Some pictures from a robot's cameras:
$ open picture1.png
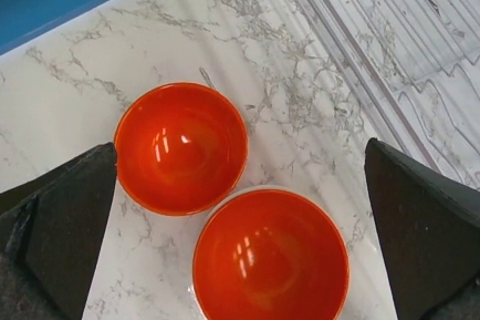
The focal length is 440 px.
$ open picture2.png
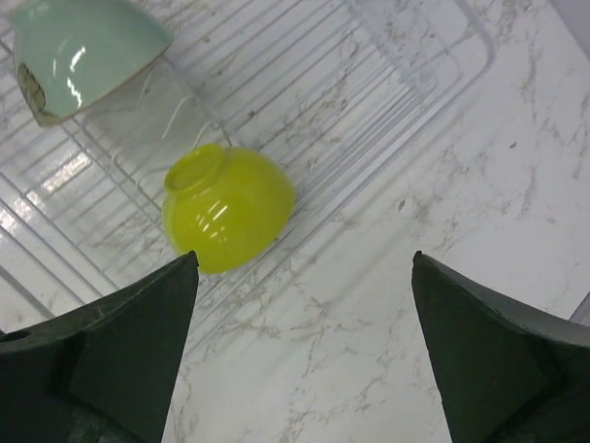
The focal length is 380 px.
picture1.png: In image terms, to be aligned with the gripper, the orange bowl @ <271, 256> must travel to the left.
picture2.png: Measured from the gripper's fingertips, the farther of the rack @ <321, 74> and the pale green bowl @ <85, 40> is the rack.
